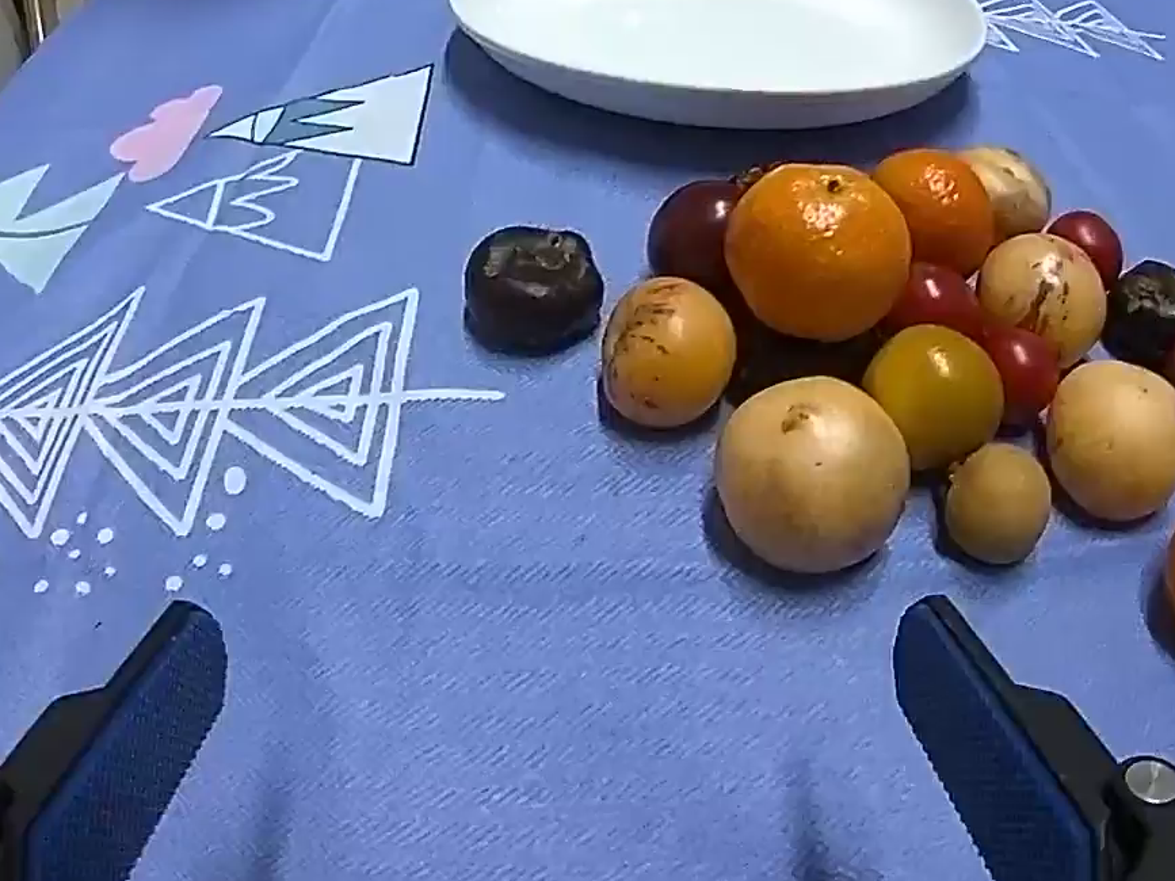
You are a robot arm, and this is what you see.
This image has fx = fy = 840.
### Would the centre of the photo get closer to the orange fruit at column 817, row 252 if the orange fruit at column 817, row 252 were nudged slightly rightward?
No.

### Is the orange fruit at column 817, row 252 more or less of a hazard to an arm working on the left side of the view than to one on the right?
Less.

